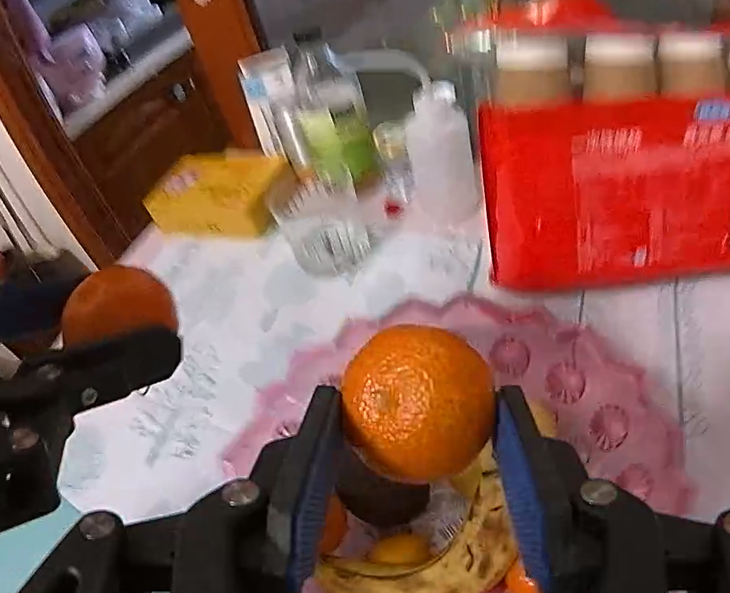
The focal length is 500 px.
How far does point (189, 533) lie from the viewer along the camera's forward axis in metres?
0.071

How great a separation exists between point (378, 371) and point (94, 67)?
58.04 inches

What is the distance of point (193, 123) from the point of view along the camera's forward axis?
1.518 meters

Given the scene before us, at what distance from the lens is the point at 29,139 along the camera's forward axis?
37.67 inches

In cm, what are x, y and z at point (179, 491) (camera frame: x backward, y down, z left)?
(-36.1, 16.0, 15.5)

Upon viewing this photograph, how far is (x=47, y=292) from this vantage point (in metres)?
0.152

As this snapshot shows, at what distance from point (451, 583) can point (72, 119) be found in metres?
1.408

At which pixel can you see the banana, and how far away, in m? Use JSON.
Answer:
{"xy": [416, 582], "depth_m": 0.229}

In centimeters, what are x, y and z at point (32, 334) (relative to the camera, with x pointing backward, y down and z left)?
(-14.9, 1.5, 12.2)

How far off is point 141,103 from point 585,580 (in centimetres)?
157.4

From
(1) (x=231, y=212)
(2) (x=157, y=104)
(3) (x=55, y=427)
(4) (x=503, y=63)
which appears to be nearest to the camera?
(3) (x=55, y=427)

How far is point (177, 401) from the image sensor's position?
0.424 meters

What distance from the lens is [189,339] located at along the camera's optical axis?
0.473 metres

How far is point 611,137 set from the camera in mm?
301

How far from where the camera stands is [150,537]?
7.6 centimetres

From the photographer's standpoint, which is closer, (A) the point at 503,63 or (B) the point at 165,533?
(B) the point at 165,533

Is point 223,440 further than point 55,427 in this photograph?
Yes

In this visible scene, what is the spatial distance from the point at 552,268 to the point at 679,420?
154 millimetres
